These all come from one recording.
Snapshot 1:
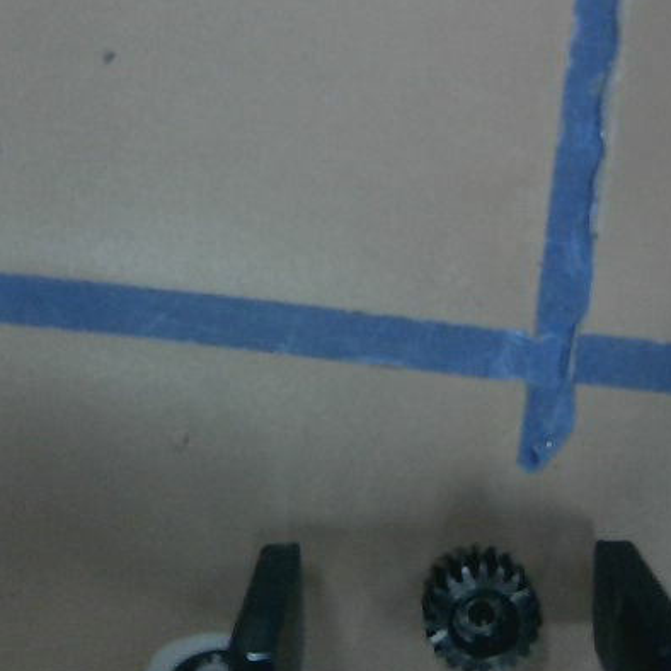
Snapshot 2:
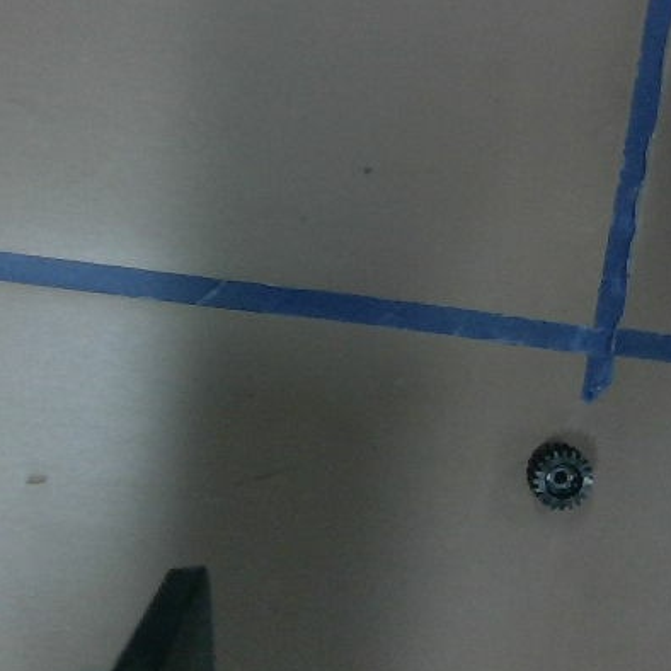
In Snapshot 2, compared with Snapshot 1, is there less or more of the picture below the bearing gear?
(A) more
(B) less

A

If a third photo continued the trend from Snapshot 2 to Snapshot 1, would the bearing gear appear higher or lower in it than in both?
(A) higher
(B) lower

B

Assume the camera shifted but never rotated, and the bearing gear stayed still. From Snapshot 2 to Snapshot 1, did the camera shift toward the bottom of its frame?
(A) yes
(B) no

B

